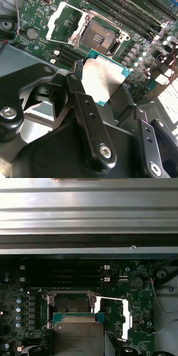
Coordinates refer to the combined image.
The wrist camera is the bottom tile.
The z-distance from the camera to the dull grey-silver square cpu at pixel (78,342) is 6in.
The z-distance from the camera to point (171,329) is 13in.
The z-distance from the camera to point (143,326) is 13in.
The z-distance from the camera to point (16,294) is 12in.
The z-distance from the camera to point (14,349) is 11in.
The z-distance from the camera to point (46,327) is 12in.
